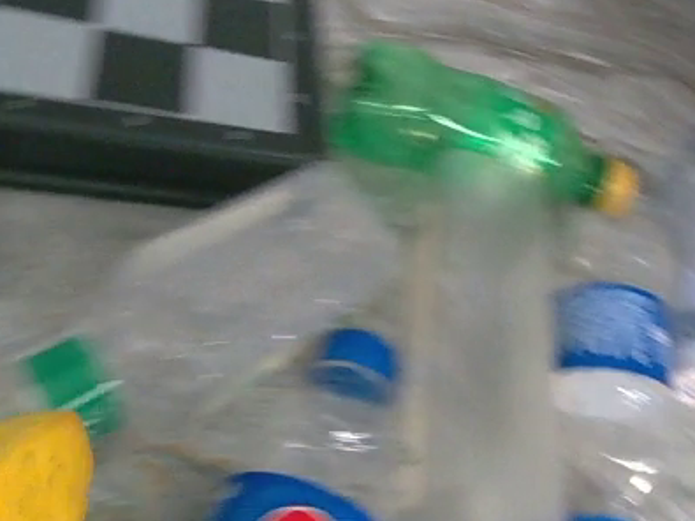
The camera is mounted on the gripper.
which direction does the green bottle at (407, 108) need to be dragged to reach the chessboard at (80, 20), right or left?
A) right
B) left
B
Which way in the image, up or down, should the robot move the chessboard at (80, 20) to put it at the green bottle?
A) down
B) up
A
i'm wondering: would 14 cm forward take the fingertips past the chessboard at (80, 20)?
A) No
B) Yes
A
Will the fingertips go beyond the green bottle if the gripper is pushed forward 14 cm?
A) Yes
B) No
B
